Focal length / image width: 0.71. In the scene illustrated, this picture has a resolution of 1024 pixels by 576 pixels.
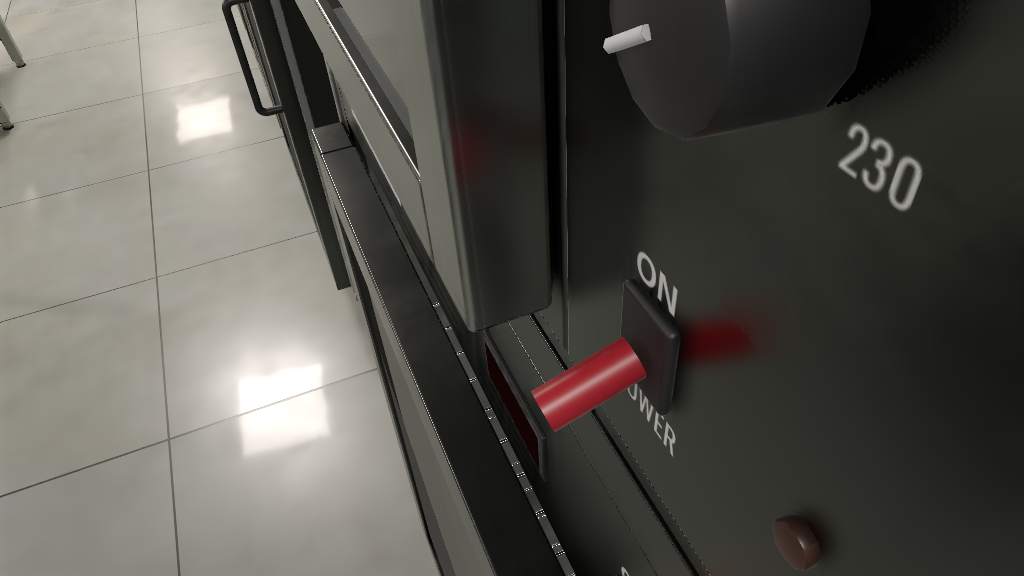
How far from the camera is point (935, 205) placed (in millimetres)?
95

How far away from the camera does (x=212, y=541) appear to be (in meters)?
1.437

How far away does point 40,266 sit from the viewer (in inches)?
83.12

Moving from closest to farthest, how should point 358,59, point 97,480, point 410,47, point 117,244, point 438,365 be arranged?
point 410,47 < point 358,59 < point 438,365 < point 97,480 < point 117,244

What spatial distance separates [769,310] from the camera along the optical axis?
0.451 feet

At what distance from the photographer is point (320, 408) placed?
5.463 feet

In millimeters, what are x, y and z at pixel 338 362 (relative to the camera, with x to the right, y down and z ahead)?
(-419, 180, 1765)

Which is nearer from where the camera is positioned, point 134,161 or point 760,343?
point 760,343

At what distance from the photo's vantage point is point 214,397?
67.25 inches

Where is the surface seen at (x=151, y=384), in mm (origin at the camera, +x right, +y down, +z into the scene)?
(-863, 231, 1750)

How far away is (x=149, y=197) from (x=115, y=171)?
243 mm

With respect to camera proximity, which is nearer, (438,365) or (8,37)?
(438,365)

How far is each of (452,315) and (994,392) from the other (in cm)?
40.7

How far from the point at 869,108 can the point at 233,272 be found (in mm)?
2107

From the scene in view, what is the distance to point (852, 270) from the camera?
0.370 ft

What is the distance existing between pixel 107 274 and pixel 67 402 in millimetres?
470

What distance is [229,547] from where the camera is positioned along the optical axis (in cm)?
142.5

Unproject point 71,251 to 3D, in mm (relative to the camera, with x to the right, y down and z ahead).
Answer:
(-1298, -108, 2155)

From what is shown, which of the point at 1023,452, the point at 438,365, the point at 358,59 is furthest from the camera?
the point at 438,365

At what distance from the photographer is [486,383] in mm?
447

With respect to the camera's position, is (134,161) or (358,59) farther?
(134,161)

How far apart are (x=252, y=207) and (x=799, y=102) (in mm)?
2332

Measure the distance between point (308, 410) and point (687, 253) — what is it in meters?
1.610
